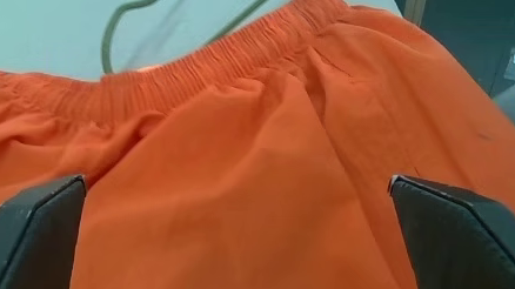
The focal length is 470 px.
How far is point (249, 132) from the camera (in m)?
0.21
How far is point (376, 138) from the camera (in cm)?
19.8
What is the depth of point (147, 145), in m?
0.21
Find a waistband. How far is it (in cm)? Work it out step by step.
Pixel: (116, 96)
Edge pixels: (32, 107), (337, 18)
Apparent size = √((337 − 32)² + (107 − 18)²) = 318 px
True size ≈ 17.2 cm
Distance = focal length × true size ÷ apparent size = 470 × 17.2 ÷ 318 = 25.4 cm
